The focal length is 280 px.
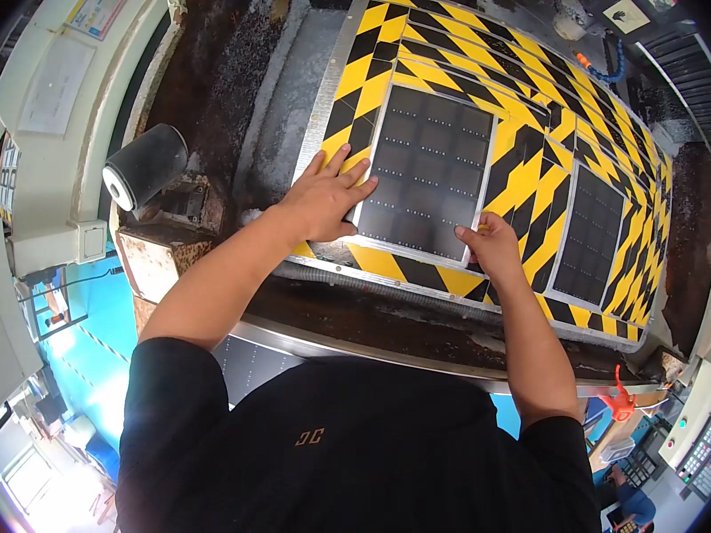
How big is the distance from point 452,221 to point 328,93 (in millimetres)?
295

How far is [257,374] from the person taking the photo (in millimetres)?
442

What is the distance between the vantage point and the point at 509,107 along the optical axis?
376 millimetres

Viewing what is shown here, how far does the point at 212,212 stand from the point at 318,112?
0.232 meters

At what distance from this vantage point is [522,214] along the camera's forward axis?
41.3 centimetres

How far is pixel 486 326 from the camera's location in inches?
24.76

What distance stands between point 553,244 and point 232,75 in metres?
0.717

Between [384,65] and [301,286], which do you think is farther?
[301,286]

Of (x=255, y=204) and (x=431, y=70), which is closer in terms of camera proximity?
(x=431, y=70)

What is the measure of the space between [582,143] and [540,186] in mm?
177

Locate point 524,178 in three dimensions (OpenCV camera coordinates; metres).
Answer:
(0.298, -0.156, 0.399)

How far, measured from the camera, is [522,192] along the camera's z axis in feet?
1.325

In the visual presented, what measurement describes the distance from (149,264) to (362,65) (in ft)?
1.482

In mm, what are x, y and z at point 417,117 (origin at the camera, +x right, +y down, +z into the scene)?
(101, -242, 390)

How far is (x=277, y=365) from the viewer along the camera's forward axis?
43.5 centimetres

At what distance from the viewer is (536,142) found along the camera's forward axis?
387mm

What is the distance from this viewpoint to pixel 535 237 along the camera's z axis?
1.363ft

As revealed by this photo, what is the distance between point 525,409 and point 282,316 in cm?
41.1

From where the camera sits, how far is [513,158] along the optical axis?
1.304 feet

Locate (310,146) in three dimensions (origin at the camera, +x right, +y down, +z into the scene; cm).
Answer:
(-7.2, -19.2, 40.5)

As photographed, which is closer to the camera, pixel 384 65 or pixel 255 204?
pixel 384 65
